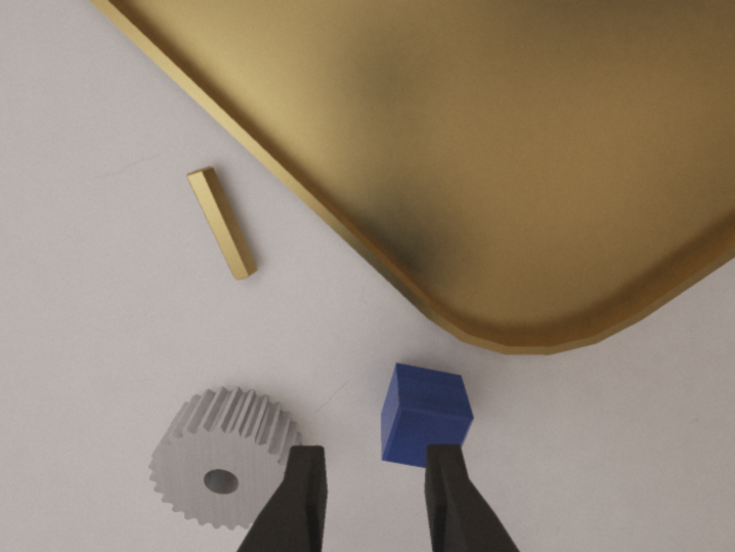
Depth of the block near 423,414 from the viewer?
Options: 2.9 centimetres | 6.0 centimetres | 12.5 centimetres
Answer: 12.5 centimetres
Looking at this photo, is the surface at 582,59 farther from the camera than the gear near 227,443?
Options: Yes | No
Answer: No
How far away does the surface at 393,258 sit from the point where this was shot?
Options: 20.9 centimetres | 12.7 centimetres
Answer: 12.7 centimetres
So how far away from us is the surface at 263,130 in this picture?
Options: 21.7 centimetres | 11.3 centimetres
Answer: 11.3 centimetres
